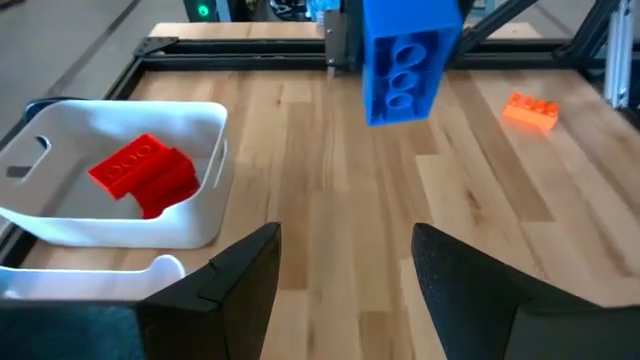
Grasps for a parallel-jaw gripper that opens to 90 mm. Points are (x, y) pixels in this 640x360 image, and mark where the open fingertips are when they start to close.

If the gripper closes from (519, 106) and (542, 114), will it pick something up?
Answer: No

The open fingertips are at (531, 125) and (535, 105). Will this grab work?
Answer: Yes

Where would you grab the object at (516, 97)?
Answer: [[503, 100], [559, 121]]

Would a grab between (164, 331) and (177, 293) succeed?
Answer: No

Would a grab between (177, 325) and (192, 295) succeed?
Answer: No

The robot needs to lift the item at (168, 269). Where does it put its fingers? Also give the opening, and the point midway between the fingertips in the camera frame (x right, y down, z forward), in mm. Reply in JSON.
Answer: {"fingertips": [[168, 293], [183, 260]], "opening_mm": 28, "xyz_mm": [-115, 74, 254]}

